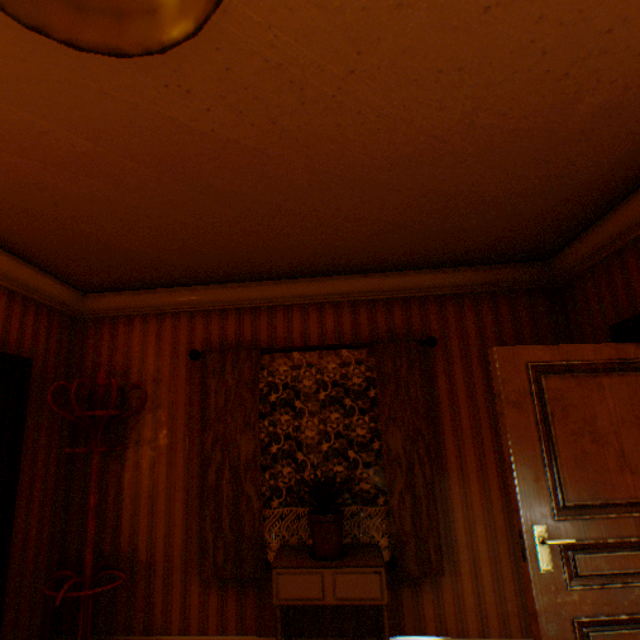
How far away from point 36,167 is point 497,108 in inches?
93.1

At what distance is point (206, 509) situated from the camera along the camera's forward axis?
11.1 feet

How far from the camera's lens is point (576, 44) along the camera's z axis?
5.53 ft

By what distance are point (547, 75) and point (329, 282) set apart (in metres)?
2.35

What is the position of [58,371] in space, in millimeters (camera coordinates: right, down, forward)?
(-2450, 479, 3612)

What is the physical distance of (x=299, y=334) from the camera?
387 centimetres

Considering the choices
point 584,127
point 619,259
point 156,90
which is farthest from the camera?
point 619,259

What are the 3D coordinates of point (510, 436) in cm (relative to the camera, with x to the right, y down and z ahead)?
(115, 71, 253)

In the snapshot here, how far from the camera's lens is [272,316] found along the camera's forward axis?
12.9 feet

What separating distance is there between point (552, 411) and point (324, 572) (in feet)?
6.05

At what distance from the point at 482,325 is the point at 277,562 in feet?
8.68

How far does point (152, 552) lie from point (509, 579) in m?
2.97

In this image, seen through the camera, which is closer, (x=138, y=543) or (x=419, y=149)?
(x=419, y=149)

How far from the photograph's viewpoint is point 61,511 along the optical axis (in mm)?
3507

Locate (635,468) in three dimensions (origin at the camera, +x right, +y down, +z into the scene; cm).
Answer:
(189, 90, 256)

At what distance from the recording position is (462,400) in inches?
144

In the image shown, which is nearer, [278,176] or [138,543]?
[278,176]

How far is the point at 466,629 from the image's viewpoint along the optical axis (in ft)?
10.5

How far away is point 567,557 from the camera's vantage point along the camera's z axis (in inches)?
94.2

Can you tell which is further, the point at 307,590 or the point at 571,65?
the point at 307,590

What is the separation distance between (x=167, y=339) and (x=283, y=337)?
1159 millimetres

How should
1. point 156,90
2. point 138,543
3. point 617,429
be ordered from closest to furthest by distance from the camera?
point 156,90
point 617,429
point 138,543

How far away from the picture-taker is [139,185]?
91.3 inches
